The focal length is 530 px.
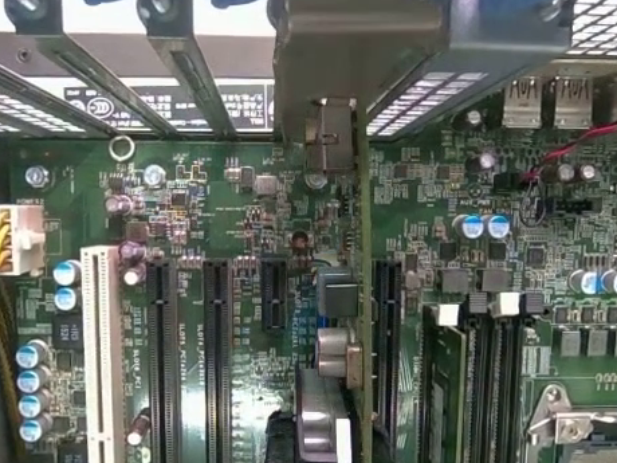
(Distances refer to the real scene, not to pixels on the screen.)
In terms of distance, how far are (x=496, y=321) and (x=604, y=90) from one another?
8.6 centimetres

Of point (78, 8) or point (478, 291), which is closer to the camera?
point (78, 8)

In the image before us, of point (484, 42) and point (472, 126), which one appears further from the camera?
point (472, 126)

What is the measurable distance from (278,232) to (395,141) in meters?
0.05

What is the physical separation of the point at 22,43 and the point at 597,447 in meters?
0.23

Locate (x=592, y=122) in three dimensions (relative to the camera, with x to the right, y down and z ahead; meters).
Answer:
(0.098, -0.037, 0.187)

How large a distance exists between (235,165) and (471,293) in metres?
0.09

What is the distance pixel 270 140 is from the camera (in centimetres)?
19.0

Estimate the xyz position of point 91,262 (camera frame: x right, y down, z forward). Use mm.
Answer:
(-73, 10, 175)

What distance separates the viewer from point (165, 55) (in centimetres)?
9.4

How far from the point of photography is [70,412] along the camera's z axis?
7.41 inches

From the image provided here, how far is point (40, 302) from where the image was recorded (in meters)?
0.19

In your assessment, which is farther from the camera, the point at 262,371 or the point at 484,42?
the point at 262,371

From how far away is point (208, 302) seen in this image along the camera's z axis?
0.19 meters

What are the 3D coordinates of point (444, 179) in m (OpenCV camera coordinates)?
(0.050, -0.019, 0.196)

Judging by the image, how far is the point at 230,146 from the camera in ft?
0.63

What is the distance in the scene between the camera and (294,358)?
19.4 cm

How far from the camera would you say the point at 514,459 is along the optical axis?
19.7 cm

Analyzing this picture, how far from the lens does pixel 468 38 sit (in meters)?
0.09

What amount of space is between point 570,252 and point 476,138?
5.6 cm

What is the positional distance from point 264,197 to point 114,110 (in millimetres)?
63
